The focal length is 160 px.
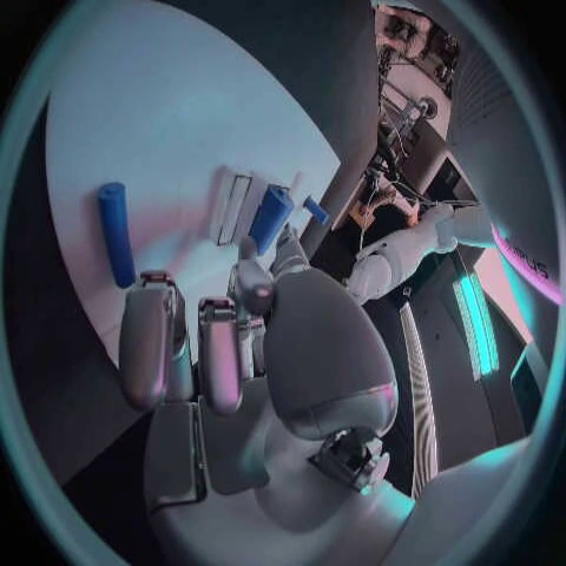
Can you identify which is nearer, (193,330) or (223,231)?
(223,231)

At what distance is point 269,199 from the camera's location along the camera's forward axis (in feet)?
0.441

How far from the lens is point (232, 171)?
0.104m

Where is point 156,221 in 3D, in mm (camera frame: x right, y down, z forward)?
(-80, -32, 83)

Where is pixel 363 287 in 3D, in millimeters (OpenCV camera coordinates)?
(194, 9, 329)

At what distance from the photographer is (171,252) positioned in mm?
109

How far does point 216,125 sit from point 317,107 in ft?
0.400

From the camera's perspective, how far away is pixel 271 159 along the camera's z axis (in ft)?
0.444

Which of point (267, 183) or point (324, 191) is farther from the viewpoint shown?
point (324, 191)

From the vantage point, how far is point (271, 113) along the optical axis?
99 millimetres

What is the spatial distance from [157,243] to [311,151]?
192mm

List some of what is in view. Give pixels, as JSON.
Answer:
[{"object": "blue cylinder", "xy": [114, 232]}]

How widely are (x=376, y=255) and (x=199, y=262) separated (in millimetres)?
382

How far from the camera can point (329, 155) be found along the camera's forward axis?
8.66 inches

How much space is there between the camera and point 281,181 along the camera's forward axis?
6.61 inches

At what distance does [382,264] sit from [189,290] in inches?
15.24

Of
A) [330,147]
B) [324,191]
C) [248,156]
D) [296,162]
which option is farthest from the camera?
[324,191]

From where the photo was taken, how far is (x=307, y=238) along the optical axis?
1.494 ft
